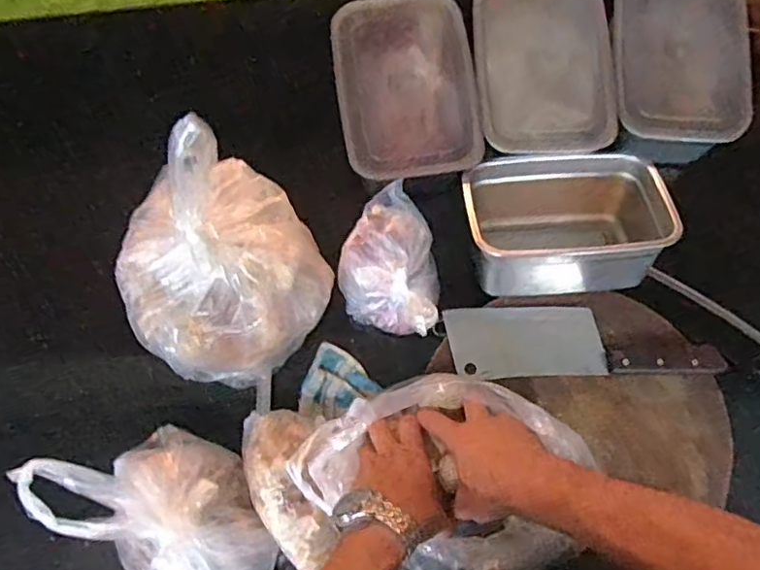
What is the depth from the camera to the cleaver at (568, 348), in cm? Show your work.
Opposite edges: (452, 362), (721, 355)
Real size across the view ≈ 30.0 cm
Size in the image = √((721 - 452)² + (362 - 355)²) = 269 px
Focal length ≈ 600 px
Depth = focal length · real size / size in the image = 600 · 30.0 / 269 = 66.9 cm
